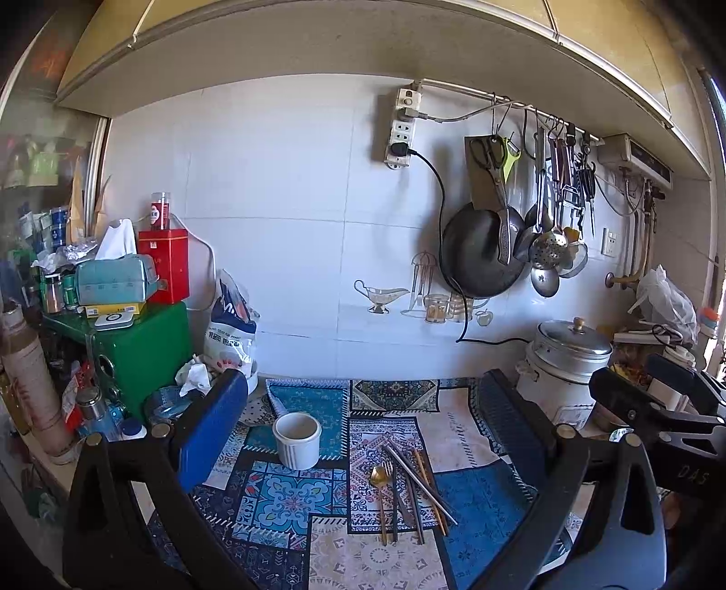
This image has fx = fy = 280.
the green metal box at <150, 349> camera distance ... 19 in.
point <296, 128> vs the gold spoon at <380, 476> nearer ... The gold spoon at <380, 476>.
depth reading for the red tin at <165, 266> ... 22 in.
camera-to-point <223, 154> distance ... 23 in.
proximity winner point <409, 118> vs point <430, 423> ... Point <409, 118>.
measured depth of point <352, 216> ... 25 in.
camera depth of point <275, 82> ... 21 in.
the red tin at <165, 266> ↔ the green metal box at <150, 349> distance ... 8 in.
